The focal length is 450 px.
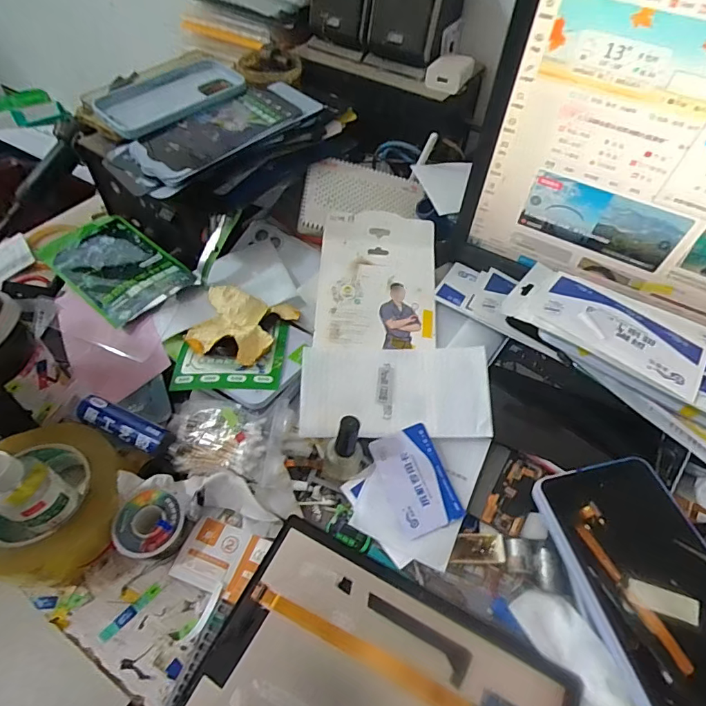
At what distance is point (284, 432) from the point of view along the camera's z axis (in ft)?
1.320

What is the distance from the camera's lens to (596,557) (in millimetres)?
328

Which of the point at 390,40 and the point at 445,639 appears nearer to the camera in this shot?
the point at 445,639

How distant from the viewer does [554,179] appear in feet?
1.283

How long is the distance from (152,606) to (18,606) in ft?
3.108

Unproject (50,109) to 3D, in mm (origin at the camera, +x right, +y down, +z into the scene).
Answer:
(-970, -780, 1441)

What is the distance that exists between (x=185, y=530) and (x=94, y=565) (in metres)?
0.075

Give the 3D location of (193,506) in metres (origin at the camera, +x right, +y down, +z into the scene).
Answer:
(-0.131, 0.125, 0.369)

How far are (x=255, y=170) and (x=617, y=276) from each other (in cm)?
36.7

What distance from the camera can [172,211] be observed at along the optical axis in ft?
1.600

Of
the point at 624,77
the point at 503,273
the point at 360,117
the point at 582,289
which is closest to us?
the point at 624,77

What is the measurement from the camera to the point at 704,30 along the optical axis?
0.911 feet

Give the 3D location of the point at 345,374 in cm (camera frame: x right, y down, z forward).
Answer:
(-0.7, 2.0, 42.0)

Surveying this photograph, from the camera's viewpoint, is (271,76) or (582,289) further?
(271,76)

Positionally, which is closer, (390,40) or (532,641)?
(532,641)

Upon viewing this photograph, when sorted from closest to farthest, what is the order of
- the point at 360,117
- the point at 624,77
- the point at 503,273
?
the point at 624,77 < the point at 503,273 < the point at 360,117

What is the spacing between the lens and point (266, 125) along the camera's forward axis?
18.34 inches

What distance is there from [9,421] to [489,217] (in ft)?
1.549

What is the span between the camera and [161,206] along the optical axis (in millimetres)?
488

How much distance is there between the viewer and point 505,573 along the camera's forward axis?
36.6 centimetres

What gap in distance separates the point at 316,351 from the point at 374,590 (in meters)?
0.209

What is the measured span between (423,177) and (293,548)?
0.407 m

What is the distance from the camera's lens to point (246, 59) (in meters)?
0.575
